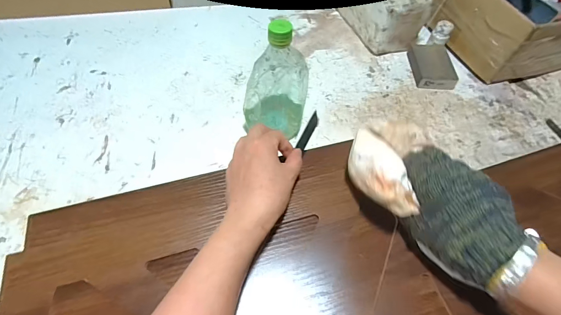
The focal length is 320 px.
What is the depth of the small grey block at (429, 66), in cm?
61.8
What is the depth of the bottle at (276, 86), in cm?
45.8
